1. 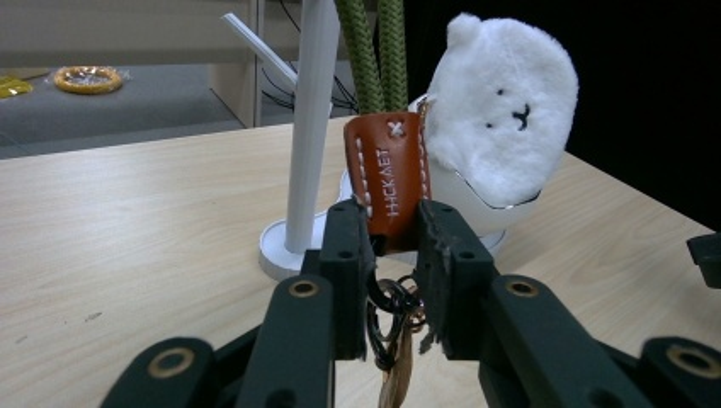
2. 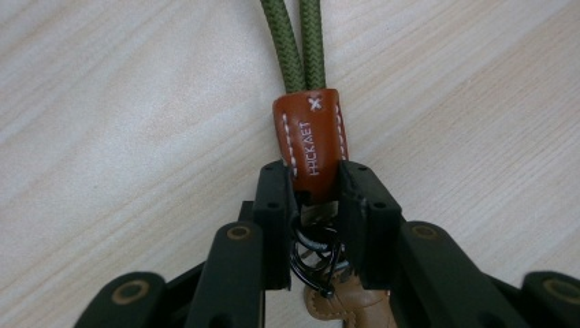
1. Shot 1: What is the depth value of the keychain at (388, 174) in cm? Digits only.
9.0
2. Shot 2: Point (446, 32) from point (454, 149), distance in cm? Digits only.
4.6
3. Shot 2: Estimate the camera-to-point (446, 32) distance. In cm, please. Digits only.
11.5
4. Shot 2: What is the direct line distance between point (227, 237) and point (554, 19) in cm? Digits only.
15.2
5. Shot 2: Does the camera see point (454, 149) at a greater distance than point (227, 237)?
Yes.
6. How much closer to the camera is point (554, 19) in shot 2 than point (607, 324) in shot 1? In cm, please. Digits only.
17.8
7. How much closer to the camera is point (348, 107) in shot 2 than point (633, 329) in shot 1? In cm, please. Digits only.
18.7
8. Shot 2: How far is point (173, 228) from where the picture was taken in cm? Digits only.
10.8
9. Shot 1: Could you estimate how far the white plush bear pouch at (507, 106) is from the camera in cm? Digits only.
28.5
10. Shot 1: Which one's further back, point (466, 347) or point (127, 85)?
point (127, 85)
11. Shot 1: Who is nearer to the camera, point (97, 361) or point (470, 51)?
point (97, 361)
